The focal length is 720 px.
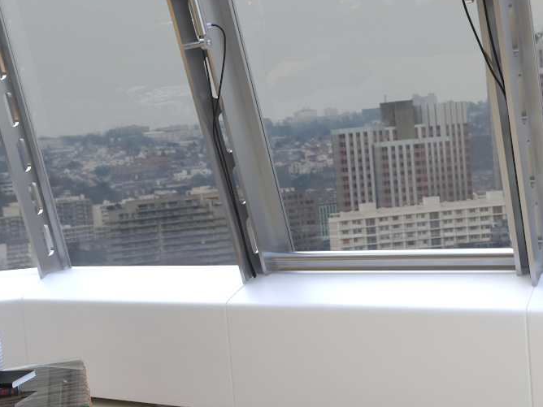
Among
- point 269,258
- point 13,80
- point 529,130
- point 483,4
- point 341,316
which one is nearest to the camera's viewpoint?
point 483,4

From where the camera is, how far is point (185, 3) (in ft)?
11.8

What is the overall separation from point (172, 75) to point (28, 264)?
1.91 meters

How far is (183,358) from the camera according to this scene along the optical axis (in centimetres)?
395

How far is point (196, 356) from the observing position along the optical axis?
3.90 metres

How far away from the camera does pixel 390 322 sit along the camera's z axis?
10.8 ft

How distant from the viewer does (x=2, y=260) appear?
5.09 meters

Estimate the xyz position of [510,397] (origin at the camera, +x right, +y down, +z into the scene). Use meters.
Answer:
(1.02, 0.83, 3.03)

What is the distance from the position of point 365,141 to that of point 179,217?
1.37 m

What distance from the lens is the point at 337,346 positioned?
11.3 ft

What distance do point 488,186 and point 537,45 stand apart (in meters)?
0.71

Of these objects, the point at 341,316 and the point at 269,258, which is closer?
the point at 341,316

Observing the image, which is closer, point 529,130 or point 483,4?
point 483,4

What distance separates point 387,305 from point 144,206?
1.86m

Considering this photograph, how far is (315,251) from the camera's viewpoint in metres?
3.87

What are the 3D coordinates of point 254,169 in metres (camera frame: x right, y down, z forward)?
(-0.09, -0.18, 3.90)

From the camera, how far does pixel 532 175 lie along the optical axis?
10.4 feet

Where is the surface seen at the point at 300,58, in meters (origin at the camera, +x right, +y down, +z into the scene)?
(0.15, -0.73, 3.63)

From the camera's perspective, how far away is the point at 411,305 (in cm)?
325

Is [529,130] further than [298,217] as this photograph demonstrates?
No

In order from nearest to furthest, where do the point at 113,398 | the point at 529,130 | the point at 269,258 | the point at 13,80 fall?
1. the point at 529,130
2. the point at 269,258
3. the point at 113,398
4. the point at 13,80

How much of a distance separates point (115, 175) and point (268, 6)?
1564mm

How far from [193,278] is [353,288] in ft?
3.51
